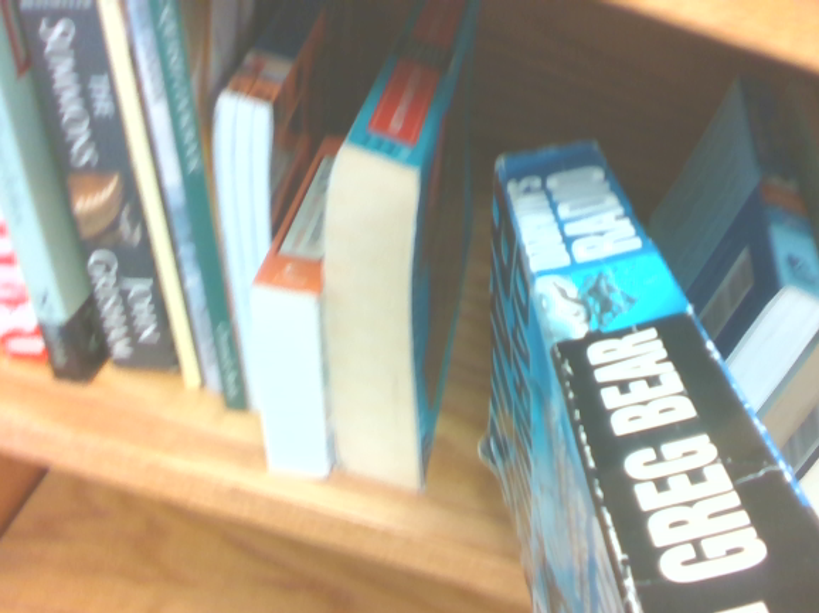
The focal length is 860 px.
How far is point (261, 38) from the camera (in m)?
0.304
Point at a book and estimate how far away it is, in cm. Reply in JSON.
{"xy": [398, 220], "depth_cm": 26.8}
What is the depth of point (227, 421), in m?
0.338
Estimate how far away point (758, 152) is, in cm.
34.8
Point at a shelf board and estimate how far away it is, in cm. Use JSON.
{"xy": [131, 431], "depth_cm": 32.7}
